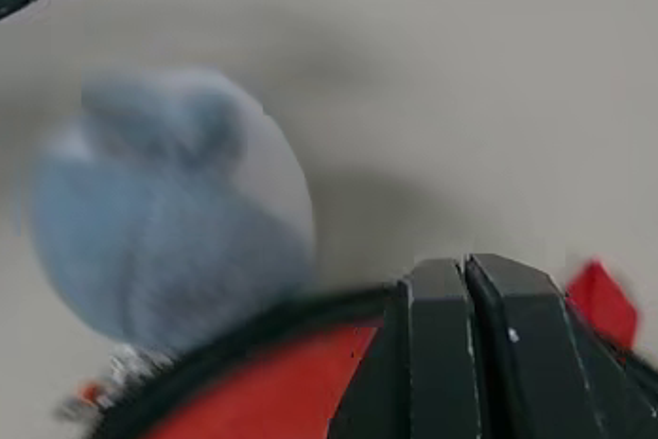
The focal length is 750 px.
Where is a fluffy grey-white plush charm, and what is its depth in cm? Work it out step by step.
Pixel: (171, 207)
Edge pixels: (46, 269), (285, 138)
Size in the image = √((285 - 46)² + (269 - 138)²) = 273 px
Actual size ≈ 6.5 cm
Distance = focal length × actual size / size in the image = 750 × 6.5 / 273 = 17.9 cm
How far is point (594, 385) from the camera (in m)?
0.068
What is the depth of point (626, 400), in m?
0.067
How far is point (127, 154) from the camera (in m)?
0.166
